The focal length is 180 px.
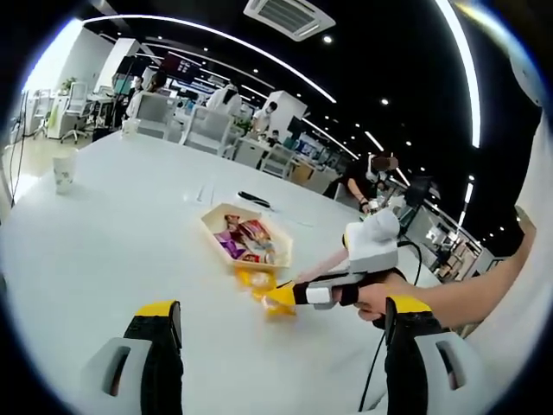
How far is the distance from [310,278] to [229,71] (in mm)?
6396

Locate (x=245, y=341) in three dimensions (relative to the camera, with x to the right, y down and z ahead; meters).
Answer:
(-0.045, 0.165, 0.197)

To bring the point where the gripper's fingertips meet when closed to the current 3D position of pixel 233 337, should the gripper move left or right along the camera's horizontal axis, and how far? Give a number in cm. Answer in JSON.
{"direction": "left", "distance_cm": 5.8}

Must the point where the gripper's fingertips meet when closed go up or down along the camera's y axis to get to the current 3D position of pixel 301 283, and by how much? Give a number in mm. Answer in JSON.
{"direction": "down", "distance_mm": 40}

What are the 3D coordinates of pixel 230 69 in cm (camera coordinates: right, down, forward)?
(-156.3, -455.6, 420.5)

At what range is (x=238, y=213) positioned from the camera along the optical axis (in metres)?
0.456

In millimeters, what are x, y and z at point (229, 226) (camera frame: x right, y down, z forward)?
(-112, 25, 392)

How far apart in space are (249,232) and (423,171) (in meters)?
5.943

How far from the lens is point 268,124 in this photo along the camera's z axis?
3866mm

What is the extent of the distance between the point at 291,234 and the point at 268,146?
2.858 metres

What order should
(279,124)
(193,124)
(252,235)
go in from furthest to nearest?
(279,124) > (193,124) > (252,235)

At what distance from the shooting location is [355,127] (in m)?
4.805

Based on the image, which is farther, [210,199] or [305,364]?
[210,199]

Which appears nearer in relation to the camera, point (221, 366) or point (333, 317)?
point (221, 366)

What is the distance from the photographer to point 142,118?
1.278 m

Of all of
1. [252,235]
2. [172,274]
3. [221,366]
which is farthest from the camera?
[252,235]

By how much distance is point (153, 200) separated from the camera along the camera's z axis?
13.65 inches

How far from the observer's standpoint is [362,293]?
191 millimetres

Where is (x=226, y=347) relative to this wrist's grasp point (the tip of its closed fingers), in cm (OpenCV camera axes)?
(-6.4, 11.2, 5.3)

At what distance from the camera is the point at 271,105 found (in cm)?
375.1

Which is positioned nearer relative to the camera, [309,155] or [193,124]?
[193,124]

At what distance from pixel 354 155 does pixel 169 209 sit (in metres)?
5.676

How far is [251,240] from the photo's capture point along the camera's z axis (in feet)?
1.280

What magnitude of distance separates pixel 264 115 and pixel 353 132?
2.920 m

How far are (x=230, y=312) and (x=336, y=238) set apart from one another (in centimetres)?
57.2

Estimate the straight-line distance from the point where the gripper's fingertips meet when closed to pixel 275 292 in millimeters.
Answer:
128

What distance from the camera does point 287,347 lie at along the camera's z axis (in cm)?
21.3
